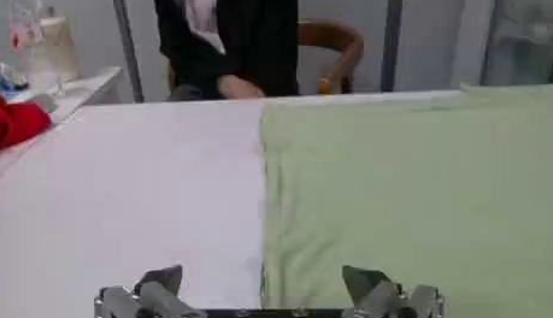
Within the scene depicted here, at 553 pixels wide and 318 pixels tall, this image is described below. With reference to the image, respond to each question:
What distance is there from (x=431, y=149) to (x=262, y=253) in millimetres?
292

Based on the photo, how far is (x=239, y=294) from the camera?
1.074ft

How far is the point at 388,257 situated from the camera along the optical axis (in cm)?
36.2

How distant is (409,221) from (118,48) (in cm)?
190.6

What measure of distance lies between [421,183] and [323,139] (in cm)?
15.6

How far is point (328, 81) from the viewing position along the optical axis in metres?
1.086

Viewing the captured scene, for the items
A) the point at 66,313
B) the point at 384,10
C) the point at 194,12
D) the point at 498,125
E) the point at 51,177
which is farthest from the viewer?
the point at 384,10

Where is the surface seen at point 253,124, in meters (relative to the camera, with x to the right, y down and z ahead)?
(-0.038, -0.054, 0.637)

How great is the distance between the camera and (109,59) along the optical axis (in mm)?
1980

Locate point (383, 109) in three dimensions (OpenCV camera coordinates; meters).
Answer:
(0.169, -0.079, 0.656)

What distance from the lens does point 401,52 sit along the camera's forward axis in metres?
1.944

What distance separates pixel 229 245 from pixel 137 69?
6.007ft

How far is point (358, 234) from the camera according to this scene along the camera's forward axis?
39.0 cm

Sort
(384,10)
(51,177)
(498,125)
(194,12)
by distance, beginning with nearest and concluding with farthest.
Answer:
(51,177), (498,125), (194,12), (384,10)

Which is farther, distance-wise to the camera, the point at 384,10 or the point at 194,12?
the point at 384,10

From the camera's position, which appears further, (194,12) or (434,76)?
(434,76)

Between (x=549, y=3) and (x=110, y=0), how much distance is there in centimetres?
172.5

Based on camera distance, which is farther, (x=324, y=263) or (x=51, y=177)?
(x=51, y=177)

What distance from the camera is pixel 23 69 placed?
77.9cm

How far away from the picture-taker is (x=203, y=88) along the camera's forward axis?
1.146 metres

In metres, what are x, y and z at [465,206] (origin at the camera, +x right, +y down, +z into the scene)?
(0.195, 0.050, 0.430)

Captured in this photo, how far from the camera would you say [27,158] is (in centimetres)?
56.5

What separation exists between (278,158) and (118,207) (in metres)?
0.213
